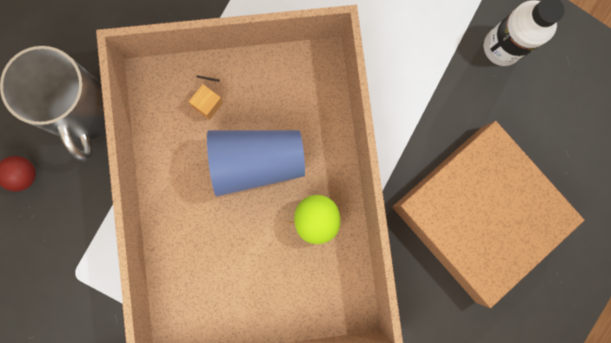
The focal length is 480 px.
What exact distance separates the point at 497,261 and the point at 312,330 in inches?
9.46

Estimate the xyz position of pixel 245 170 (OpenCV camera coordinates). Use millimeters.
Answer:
(-68, -1, 538)

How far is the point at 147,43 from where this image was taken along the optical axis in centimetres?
57.8

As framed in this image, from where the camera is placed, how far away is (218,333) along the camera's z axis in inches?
23.02

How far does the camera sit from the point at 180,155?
60.6 centimetres

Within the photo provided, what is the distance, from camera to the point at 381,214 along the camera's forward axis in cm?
54.3

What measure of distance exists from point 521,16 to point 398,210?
268 mm

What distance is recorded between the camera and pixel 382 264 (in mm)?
544

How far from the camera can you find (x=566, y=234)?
1.931 ft

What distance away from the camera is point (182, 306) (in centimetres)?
58.5

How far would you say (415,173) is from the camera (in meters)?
0.628

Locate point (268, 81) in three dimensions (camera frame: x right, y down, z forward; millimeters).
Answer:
(-48, -117, 624)

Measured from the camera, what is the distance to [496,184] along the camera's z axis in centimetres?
58.9

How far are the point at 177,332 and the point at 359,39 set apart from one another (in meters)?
0.415

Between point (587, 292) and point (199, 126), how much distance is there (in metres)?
0.546

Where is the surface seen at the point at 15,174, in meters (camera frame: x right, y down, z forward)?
(-0.340, 0.004, 0.553)

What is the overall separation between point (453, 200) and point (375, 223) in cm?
10.3

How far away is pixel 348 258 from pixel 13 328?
1.381 ft
